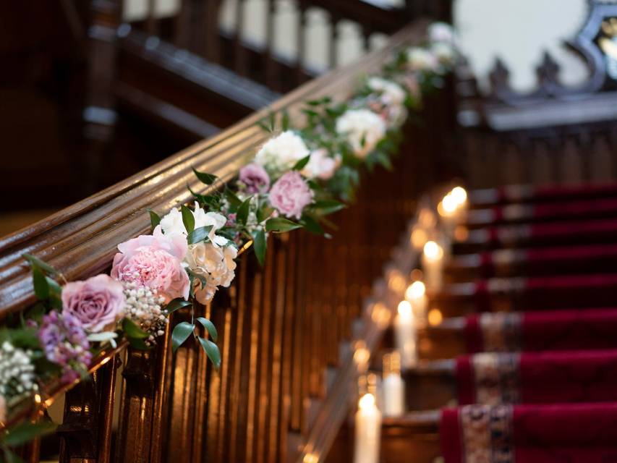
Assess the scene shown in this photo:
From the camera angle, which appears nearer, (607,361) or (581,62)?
(607,361)

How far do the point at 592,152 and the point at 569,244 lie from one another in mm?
1305

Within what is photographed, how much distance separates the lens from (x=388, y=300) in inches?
108

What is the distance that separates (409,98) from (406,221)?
2.04 feet

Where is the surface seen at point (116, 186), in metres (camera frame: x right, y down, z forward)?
(-0.29, -0.07, 1.23)

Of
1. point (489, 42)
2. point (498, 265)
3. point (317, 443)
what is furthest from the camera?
point (489, 42)

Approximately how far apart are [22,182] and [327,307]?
12.5 ft

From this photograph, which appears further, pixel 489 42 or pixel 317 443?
pixel 489 42

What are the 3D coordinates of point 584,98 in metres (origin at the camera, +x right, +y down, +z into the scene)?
(1.46, -0.70, 4.38)

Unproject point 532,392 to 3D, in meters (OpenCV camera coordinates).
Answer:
(0.59, 0.43, 2.20)

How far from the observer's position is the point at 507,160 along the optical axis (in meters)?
4.68

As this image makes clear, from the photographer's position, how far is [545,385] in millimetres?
2187

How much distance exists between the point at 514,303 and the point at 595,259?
1.35 ft

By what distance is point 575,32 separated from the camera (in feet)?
14.4

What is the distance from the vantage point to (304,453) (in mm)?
1872

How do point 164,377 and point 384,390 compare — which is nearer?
point 164,377

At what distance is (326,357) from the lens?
2.16 metres

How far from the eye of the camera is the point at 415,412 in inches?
89.2

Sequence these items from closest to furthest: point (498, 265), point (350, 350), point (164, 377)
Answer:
point (164, 377)
point (350, 350)
point (498, 265)

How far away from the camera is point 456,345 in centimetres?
259

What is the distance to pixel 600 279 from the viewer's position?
2.76 metres

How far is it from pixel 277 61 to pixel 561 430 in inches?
107

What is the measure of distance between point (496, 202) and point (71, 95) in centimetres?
209
